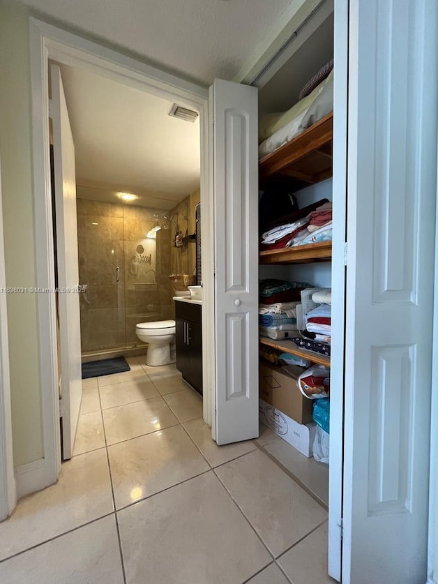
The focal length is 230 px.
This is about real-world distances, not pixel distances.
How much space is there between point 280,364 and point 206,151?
1.52 meters

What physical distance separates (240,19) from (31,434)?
2238 millimetres

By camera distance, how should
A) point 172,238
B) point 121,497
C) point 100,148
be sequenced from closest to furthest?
point 121,497 < point 100,148 < point 172,238

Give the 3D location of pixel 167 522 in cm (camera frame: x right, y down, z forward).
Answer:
(-22, 96, 97)

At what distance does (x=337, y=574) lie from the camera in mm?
769

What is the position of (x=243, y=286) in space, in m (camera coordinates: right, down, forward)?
(0.15, -0.04, 1.45)

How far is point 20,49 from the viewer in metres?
1.06

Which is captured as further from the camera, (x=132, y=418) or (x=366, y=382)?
(x=132, y=418)

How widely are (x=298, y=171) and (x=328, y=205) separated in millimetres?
440

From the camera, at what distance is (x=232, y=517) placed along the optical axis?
996 millimetres

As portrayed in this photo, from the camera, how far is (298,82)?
1.49 metres

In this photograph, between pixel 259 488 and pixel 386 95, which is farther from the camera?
pixel 259 488

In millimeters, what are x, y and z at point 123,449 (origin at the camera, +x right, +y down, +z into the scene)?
(-586, 961, 1420)

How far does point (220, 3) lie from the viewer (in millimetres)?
1023

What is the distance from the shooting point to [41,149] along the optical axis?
3.62 feet

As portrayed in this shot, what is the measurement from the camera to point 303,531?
0.95 metres

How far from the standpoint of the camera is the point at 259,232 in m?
1.61

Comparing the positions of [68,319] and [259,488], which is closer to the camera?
[259,488]

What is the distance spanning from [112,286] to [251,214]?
2.73 m

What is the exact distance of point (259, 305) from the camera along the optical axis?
63.6 inches

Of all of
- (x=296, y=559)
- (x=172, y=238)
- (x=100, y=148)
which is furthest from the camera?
(x=172, y=238)

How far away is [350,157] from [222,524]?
4.72ft

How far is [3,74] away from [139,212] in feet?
8.24
